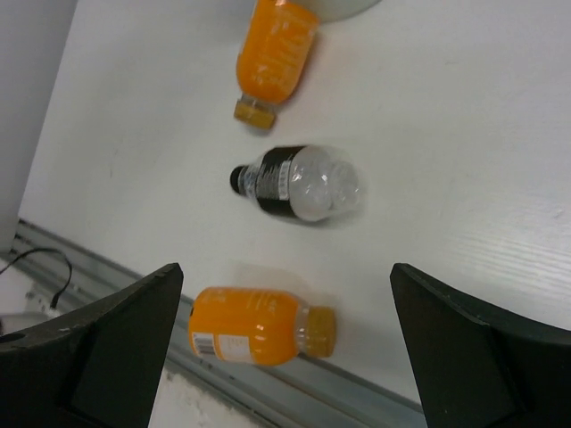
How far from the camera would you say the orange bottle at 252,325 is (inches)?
10.7
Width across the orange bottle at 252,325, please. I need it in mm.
58
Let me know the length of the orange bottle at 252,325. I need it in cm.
11.8
